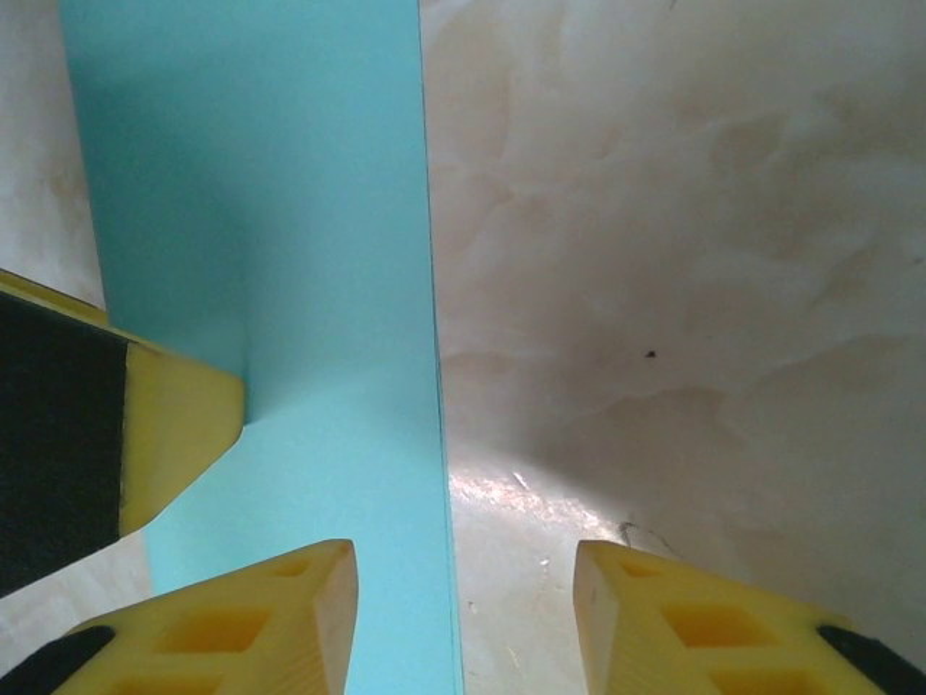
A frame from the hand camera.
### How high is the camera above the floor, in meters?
0.093 m.

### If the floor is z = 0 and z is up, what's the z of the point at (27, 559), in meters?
0.060 m.

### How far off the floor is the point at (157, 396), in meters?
0.037 m.

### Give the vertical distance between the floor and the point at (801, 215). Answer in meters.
0.000 m.

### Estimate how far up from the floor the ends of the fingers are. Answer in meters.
0.022 m.

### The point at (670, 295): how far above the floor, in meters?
0.000 m.

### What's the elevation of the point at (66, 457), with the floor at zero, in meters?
0.053 m.

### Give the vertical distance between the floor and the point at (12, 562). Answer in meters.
0.062 m.

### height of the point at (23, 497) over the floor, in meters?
0.059 m.

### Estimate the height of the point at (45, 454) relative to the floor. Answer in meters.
0.056 m.

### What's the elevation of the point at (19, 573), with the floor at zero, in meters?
0.061 m.

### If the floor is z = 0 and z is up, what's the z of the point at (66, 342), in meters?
0.050 m.

